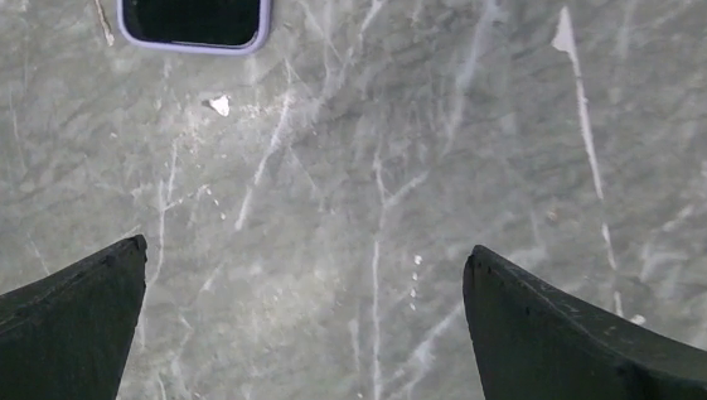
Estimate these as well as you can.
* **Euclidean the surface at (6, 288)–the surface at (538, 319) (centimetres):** 33.3
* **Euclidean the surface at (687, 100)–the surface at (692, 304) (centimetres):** 11.3
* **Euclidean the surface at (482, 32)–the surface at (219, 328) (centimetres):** 22.1
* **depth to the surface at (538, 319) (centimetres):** 9.9
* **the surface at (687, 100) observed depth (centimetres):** 27.6
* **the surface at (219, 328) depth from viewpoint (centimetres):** 32.3
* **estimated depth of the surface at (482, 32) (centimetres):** 27.0
